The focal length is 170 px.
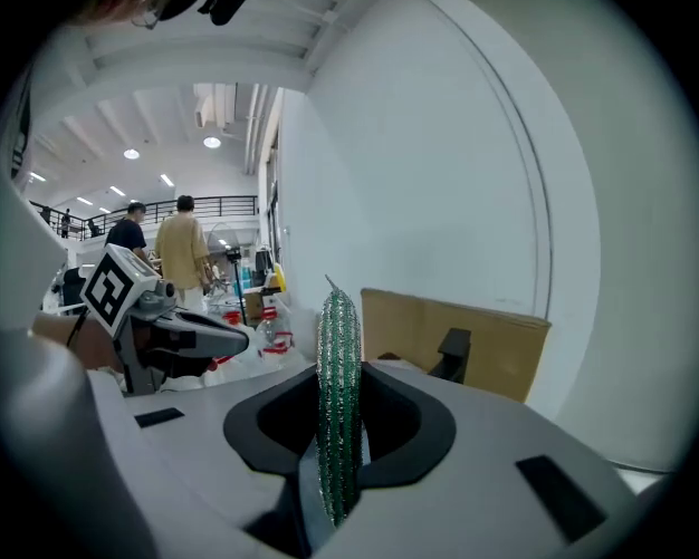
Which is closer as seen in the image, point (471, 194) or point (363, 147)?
point (471, 194)

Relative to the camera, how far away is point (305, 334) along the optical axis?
1.13 meters

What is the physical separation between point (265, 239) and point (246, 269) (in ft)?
3.54

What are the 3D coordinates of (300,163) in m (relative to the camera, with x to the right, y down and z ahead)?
(-0.408, -0.979, 1.233)

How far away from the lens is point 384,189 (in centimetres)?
54.5

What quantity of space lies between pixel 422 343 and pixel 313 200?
1.08m

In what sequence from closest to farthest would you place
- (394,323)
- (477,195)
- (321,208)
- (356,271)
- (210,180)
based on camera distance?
1. (477,195)
2. (394,323)
3. (356,271)
4. (321,208)
5. (210,180)

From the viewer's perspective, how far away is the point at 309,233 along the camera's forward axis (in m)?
1.21

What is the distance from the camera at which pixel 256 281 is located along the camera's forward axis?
4.00m

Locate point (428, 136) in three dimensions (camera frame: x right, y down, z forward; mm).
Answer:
(225, -407, 372)

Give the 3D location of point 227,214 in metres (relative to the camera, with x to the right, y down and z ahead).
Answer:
(-3.805, -2.012, 4.412)

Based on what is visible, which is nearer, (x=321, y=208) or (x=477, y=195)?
(x=477, y=195)

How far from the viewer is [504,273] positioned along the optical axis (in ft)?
0.94

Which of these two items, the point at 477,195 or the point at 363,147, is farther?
the point at 363,147

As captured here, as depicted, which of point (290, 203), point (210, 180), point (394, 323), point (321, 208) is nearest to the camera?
point (394, 323)

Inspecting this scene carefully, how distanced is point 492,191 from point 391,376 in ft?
1.41

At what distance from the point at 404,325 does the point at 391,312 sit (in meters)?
0.07

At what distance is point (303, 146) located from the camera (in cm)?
116.1

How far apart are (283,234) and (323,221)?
110.5 centimetres

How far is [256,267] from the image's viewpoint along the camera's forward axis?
401.5cm

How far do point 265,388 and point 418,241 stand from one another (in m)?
0.49

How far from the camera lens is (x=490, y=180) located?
279 mm

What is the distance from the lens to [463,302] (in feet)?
1.20
